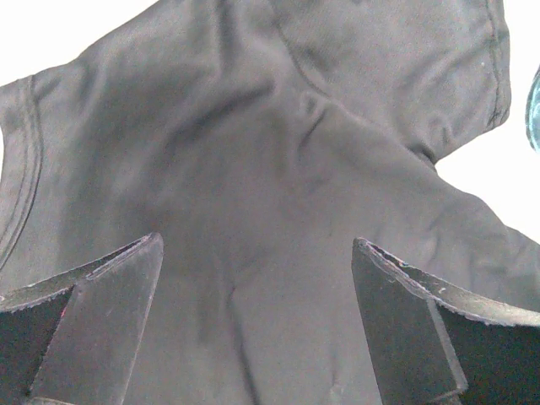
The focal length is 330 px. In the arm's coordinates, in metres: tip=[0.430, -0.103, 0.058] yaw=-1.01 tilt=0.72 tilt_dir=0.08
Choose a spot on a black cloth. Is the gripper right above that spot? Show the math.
Black cloth: at (263, 132)
Going straight down, the gripper lands at: (229, 216)
Offset right in the picture ≈ 0.020 m
Offset up in the picture ≈ 0.048 m
Picture right, in the arm's axes = (cos(yaw), sin(yaw)) = (cos(-1.01), sin(-1.01)) = (0.532, -0.847)
Picture up, in the arm's axes = (-sin(yaw), cos(yaw)) = (0.847, 0.532)
Move = offset right × picture right + offset up × picture up = 0.020 × (0.532, -0.847) + 0.048 × (0.847, 0.532) = (0.051, 0.009) m
New position = tip + move = (0.430, -0.103) + (0.051, 0.009) = (0.481, -0.094) m
Distance to move = √(0.051² + 0.009²) = 0.052 m
Lined up (within 0.02 m)? 0.052 ≥ 0.02, so no
